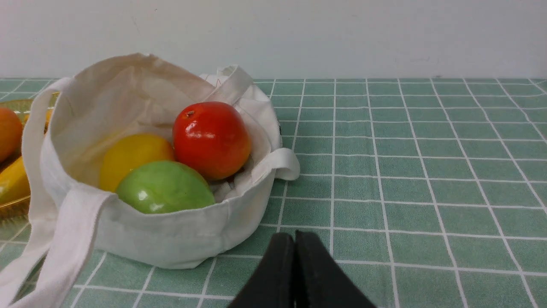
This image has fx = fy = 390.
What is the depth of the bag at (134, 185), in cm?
30.8
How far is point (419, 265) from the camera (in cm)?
29.3
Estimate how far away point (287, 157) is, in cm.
33.9
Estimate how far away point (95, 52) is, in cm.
57.8
